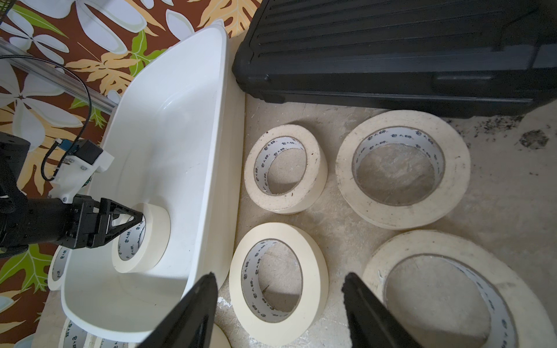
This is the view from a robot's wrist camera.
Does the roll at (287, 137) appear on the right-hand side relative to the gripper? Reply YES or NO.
YES
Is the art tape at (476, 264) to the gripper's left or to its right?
right
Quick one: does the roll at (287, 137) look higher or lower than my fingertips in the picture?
higher
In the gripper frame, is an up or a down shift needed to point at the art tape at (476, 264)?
down
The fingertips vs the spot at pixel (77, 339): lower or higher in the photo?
higher
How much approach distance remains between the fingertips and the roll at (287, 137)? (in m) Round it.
0.20 metres
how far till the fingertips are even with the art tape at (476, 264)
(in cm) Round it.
5 centimetres
